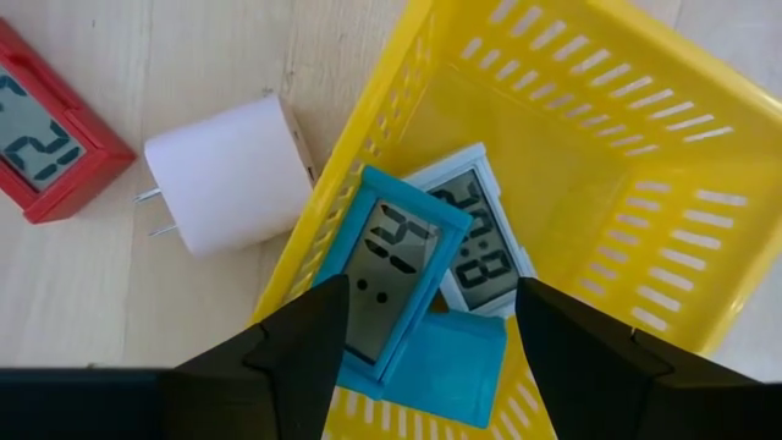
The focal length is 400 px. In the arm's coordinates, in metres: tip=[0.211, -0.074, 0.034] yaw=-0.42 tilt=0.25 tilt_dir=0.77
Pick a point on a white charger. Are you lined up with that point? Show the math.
White charger: at (226, 171)
Going straight down, the gripper lands at: (426, 286)
Gap right in the image ~ -0.059 m
Gap up in the image ~ 0.033 m
Image right, in the arm's axes = (cos(yaw), sin(yaw)) = (cos(-0.42), sin(-0.42)) = (0.913, -0.408)
Image up, in the arm's axes = (-sin(yaw), cos(yaw)) = (0.408, 0.913)
Move = gap right * image right + gap up * image up = -0.059 * (0.913, -0.408) + 0.033 * (0.408, 0.913) = (-0.040, 0.054) m
Goal = tip + move = (0.211, -0.074) + (-0.040, 0.054) = (0.171, -0.020) m
Distance to move = sqrt((-0.040)**2 + 0.054**2) = 0.067 m
Lined up (within 0.02 m)? 0.067 >= 0.02, so no
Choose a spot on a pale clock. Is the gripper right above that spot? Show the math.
Pale clock: at (477, 251)
Going straight down, the gripper lands at: (426, 286)
Gap right in the image ~ 0.020 m
Gap up in the image ~ 0.006 m
Image right, in the arm's axes = (cos(yaw), sin(yaw)) = (cos(-0.42), sin(-0.42)) = (0.913, -0.408)
Image up, in the arm's axes = (-sin(yaw), cos(yaw)) = (0.408, 0.913)
Move = gap right * image right + gap up * image up = 0.020 * (0.913, -0.408) + 0.006 * (0.408, 0.913) = (0.021, -0.003) m
Goal = tip + move = (0.211, -0.074) + (0.021, -0.003) = (0.232, -0.077) m
Distance to move = sqrt(0.021**2 + (-0.003)**2) = 0.021 m
Lined up (within 0.02 m)? 0.021 >= 0.02, so no
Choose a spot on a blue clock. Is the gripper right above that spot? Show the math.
Blue clock: at (391, 275)
Going straight down, the gripper lands at: (426, 286)
Gap right in the image ~ -0.010 m
Gap up in the image ~ 0.002 m
Image right, in the arm's axes = (cos(yaw), sin(yaw)) = (cos(-0.42), sin(-0.42)) = (0.913, -0.408)
Image up, in the arm's axes = (-sin(yaw), cos(yaw)) = (0.408, 0.913)
Move = gap right * image right + gap up * image up = -0.010 * (0.913, -0.408) + 0.002 * (0.408, 0.913) = (-0.008, 0.006) m
Goal = tip + move = (0.211, -0.074) + (-0.008, 0.006) = (0.203, -0.068) m
Distance to move = sqrt((-0.008)**2 + 0.006**2) = 0.010 m
Lined up (within 0.02 m)? 0.010 < 0.02, so yes
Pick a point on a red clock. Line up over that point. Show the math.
Red clock: at (43, 135)
Going straight down, the gripper lands at: (426, 286)
Gap right in the image ~ -0.120 m
Gap up in the image ~ 0.045 m
Image right, in the arm's axes = (cos(yaw), sin(yaw)) = (cos(-0.42), sin(-0.42)) = (0.913, -0.408)
Image up, in the arm's axes = (-sin(yaw), cos(yaw)) = (0.408, 0.913)
Move = gap right * image right + gap up * image up = -0.120 * (0.913, -0.408) + 0.045 * (0.408, 0.913) = (-0.091, 0.090) m
Goal = tip + move = (0.211, -0.074) + (-0.091, 0.090) = (0.120, 0.016) m
Distance to move = sqrt((-0.091)**2 + 0.090**2) = 0.128 m
Lined up before the move (within 0.02 m)? 0.128 >= 0.02, so no
